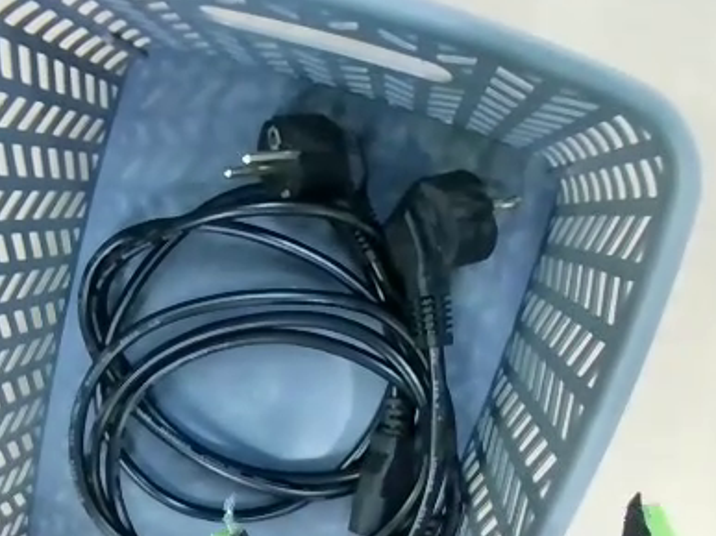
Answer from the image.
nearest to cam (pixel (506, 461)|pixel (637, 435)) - Pixel (506, 461)
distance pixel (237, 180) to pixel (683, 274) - 8.1 in
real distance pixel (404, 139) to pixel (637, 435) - 6.8 in
